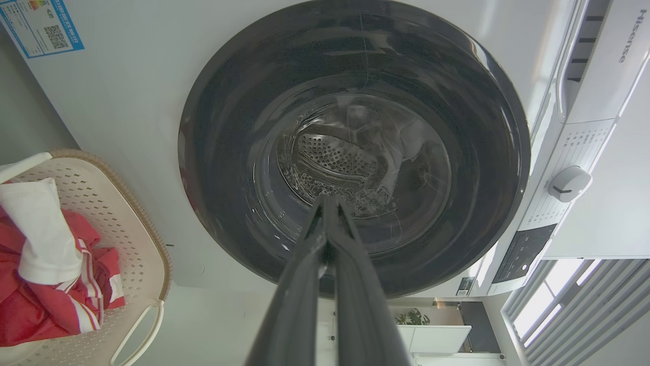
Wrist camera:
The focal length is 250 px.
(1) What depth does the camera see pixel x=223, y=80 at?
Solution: 29.3 centimeters
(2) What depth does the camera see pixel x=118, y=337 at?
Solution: 40.2 centimeters
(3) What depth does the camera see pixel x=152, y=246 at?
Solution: 42.9 centimeters
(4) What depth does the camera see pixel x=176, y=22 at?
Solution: 28.8 centimeters
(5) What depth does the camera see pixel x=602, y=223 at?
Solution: 44.8 centimeters
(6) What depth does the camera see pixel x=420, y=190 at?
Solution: 38.5 centimeters
